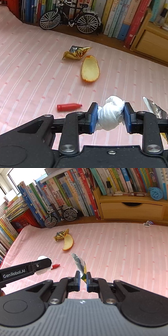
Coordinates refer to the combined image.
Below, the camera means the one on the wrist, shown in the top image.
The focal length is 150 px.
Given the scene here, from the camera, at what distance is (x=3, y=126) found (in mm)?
224

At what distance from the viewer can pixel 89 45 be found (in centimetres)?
38.3

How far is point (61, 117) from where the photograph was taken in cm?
25.6

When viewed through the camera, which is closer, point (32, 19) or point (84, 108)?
point (84, 108)

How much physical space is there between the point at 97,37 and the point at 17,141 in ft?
1.31

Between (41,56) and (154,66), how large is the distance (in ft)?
1.01

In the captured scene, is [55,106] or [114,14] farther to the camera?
[114,14]

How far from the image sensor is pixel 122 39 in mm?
431

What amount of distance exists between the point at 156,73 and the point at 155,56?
6.4 centimetres

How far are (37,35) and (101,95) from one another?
23.9 centimetres

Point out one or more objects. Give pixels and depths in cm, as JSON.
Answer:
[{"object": "crumpled gold foil wrapper", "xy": [75, 53], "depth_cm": 31.9}, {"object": "crumpled white tissue wad", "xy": [111, 114], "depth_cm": 13.0}, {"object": "pink striped cloth", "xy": [5, 65], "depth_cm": 29.8}, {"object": "black miniature bicycle model", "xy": [70, 17], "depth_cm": 39.5}]

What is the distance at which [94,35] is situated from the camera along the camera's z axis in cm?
42.4

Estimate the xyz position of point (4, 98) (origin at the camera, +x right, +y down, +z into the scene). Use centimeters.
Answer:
(-15.6, 3.1, 25.4)

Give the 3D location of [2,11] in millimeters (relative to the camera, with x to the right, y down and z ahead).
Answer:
(-253, -201, 345)

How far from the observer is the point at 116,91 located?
0.31 metres

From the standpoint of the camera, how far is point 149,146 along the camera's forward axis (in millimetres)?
59

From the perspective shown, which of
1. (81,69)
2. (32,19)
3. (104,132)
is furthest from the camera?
(32,19)

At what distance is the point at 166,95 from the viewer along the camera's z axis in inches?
12.72
